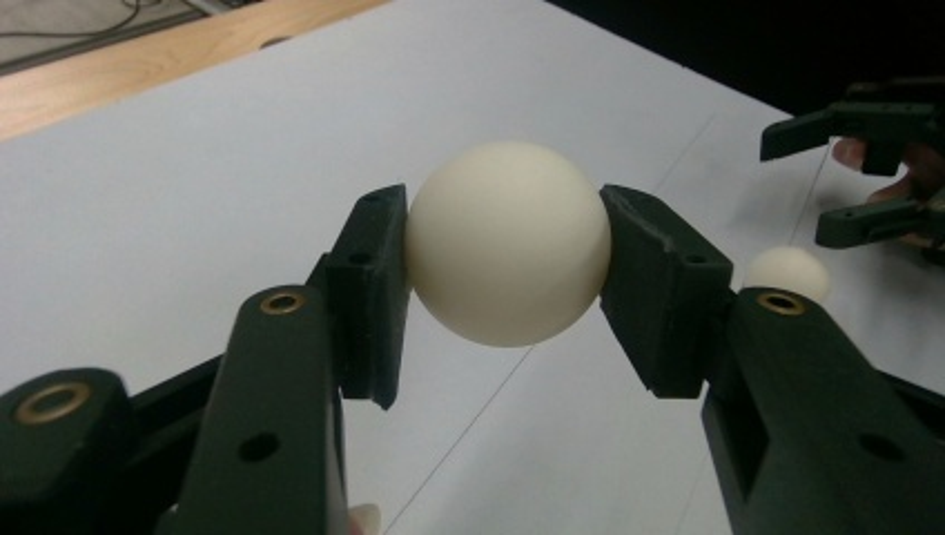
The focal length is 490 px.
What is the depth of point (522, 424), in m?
0.214
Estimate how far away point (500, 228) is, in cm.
9.7
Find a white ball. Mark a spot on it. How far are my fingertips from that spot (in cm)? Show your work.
Where the fingertips would meet: at (493, 246), depth: about 10.8 cm
White ball: at (507, 246), depth: about 9.7 cm
Ahead = object depth - fingertip depth = 9.7 - 10.8 = -1.1 cm
Right of the fingertips: about 0.2 cm
Down from the fingertips: about 0.0 cm
Total distance = sqrt(ahead^2 + right^2 + down^2) = sqrt((-1.1)^2 + 0.2^2 + 0.0^2) = 1.1 cm
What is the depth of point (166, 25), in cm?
166.8
